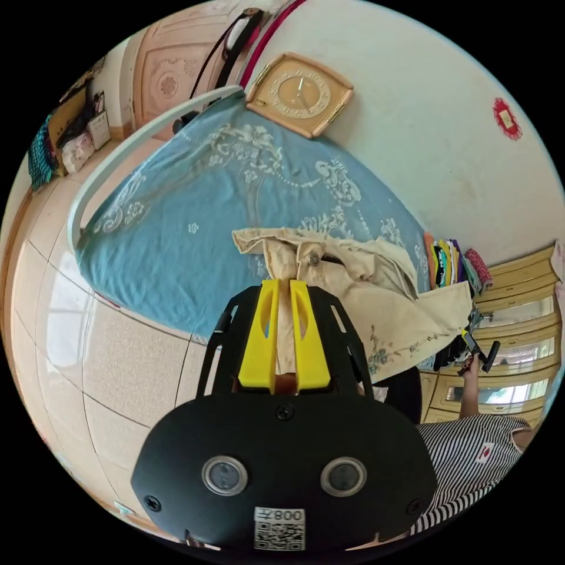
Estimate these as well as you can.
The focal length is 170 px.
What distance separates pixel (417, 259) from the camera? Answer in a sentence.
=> In this image, the depth of pixel (417, 259) is roughly 28.8 inches.
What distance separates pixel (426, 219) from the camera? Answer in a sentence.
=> In this image, the depth of pixel (426, 219) is roughly 32.2 inches.
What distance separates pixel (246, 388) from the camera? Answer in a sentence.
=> In this image, the depth of pixel (246, 388) is roughly 2.4 inches.
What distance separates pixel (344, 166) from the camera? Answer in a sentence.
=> In this image, the depth of pixel (344, 166) is roughly 22.7 inches.
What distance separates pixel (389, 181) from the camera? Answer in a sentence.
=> In this image, the depth of pixel (389, 181) is roughly 27.8 inches.
